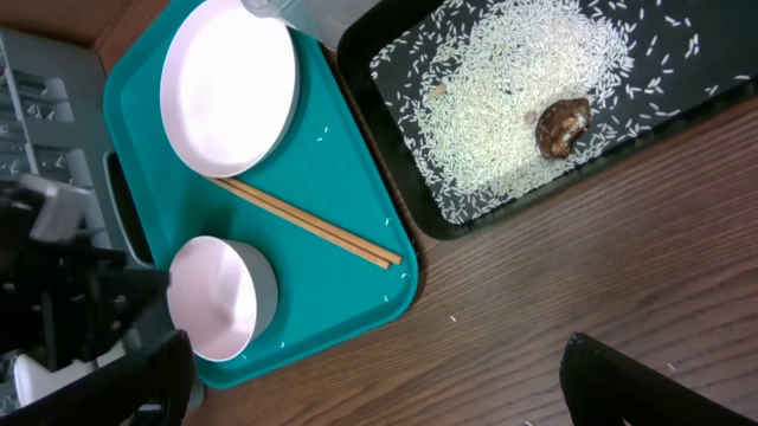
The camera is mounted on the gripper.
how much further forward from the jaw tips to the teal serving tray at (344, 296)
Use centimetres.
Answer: 21.9 cm
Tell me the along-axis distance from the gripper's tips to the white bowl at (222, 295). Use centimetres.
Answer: 26.6 cm
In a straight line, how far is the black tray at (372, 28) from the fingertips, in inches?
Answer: 11.1 in
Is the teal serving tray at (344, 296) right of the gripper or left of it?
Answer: Left
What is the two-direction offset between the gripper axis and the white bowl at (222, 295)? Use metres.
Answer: 0.168 m left; 0.183 m down
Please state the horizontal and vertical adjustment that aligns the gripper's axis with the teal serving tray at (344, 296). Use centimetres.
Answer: 3.1 cm left; 14.8 cm down
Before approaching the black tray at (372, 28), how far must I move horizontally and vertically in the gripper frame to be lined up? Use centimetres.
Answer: 0.5 cm left; 7.7 cm up
